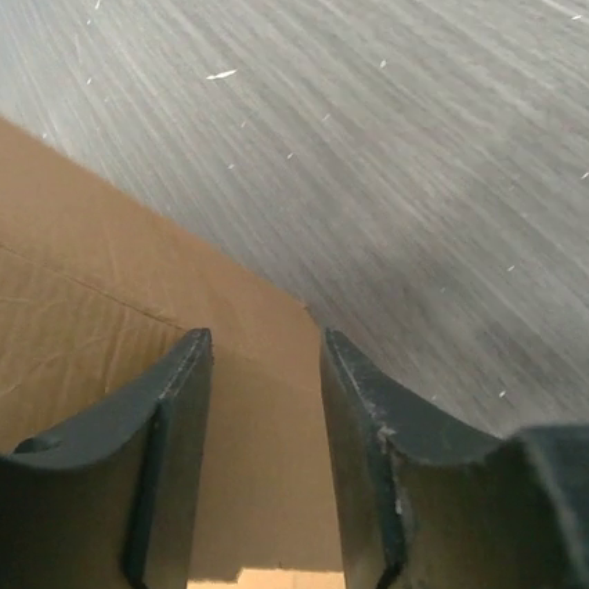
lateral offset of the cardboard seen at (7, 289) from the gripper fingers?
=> left 5.4 centimeters
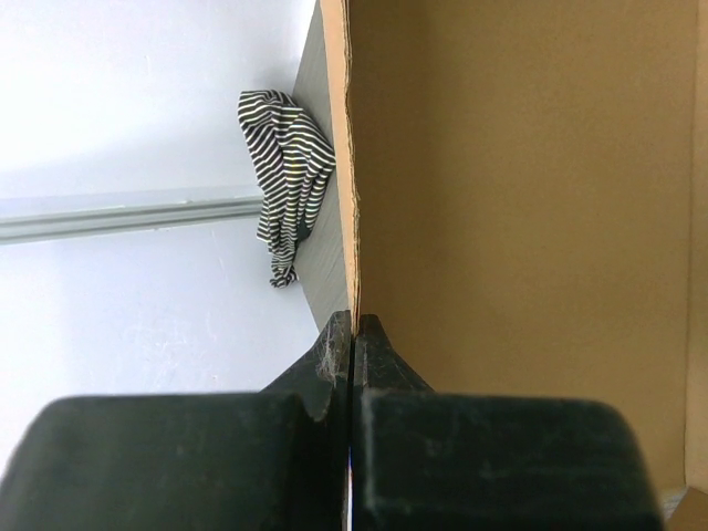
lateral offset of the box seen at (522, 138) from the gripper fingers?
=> right 7.9 centimeters
